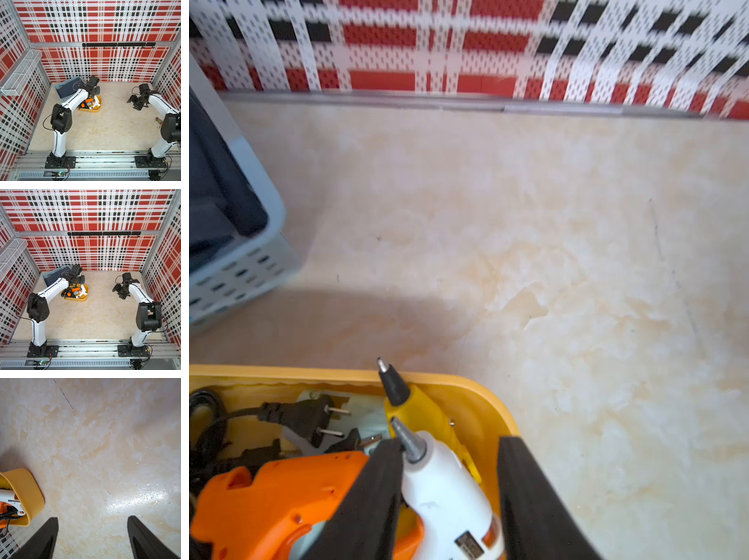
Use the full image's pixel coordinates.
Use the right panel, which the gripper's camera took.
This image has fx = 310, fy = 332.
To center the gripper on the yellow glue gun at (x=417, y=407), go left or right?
Left
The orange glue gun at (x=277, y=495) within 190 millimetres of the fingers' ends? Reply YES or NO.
YES
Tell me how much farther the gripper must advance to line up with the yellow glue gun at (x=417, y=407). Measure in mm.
Approx. 57 millimetres
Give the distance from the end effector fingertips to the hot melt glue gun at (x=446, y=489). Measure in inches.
Approx. 2.3 inches
